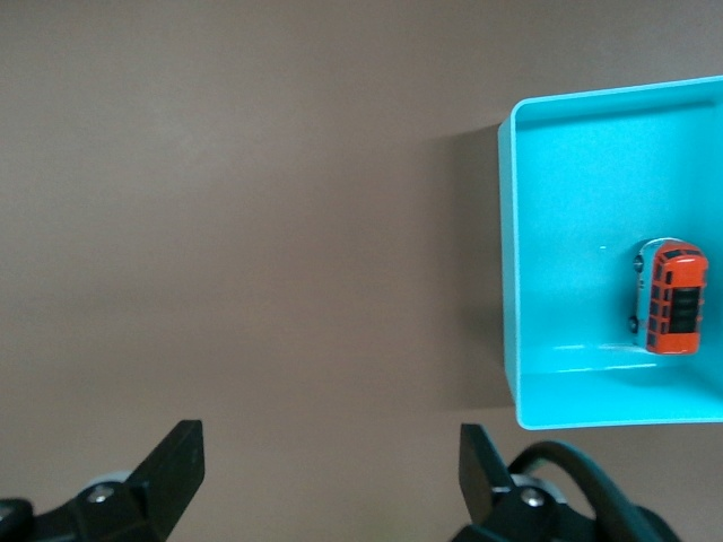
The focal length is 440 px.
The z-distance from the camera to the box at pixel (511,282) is 42.2 cm.
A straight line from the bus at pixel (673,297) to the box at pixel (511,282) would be 18.1 cm long.
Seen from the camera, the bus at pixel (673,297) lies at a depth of 44.8 cm.
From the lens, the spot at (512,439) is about 55.7 cm away.
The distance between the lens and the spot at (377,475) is 58.6 cm.
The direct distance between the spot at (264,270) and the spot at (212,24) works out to 27.9 cm.
